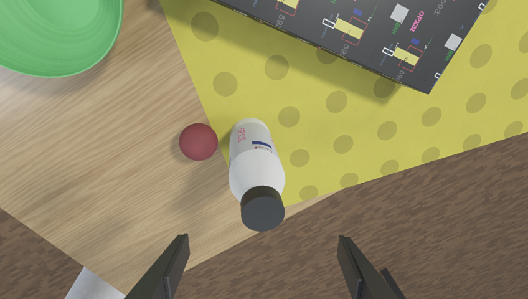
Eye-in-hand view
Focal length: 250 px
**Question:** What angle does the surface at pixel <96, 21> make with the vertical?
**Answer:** 52 degrees

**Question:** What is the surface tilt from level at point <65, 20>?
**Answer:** 0 degrees

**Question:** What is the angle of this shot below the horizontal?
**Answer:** 63 degrees

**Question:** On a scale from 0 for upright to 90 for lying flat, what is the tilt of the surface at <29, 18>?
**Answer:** 51 degrees

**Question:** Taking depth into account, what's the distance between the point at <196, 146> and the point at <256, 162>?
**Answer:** 0.08 m

